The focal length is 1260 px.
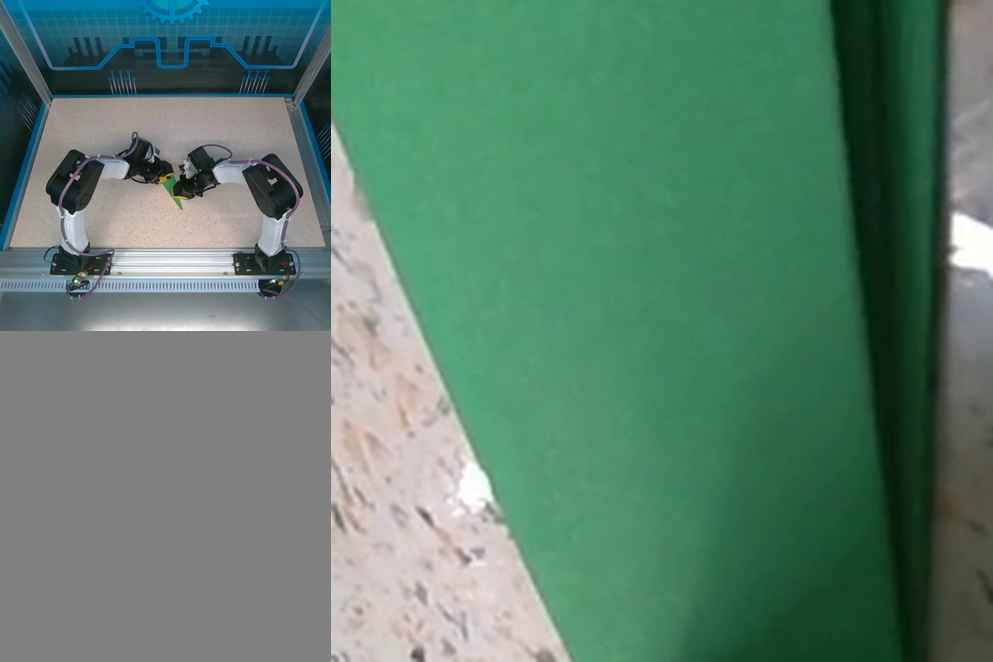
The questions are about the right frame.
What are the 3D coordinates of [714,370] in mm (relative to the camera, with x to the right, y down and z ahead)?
(3, 2, 72)

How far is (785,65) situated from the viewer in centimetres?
6.0

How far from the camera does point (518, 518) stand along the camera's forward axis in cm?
9.5

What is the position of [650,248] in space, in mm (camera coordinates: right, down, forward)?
(-1, -5, 72)

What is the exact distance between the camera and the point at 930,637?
0.232 feet

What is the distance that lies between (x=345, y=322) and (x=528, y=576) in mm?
27

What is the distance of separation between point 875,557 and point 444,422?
0.043m

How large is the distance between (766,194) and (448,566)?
5.8cm

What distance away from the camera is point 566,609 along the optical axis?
95mm

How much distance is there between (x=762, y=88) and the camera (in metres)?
0.062

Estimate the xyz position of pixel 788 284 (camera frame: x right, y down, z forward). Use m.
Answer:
(0.007, -0.002, 0.066)

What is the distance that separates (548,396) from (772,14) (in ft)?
0.115

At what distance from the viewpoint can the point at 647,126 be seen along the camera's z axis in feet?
0.225

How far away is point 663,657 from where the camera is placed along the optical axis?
88 mm

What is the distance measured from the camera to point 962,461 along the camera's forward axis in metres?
0.064

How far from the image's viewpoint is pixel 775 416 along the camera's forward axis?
70mm
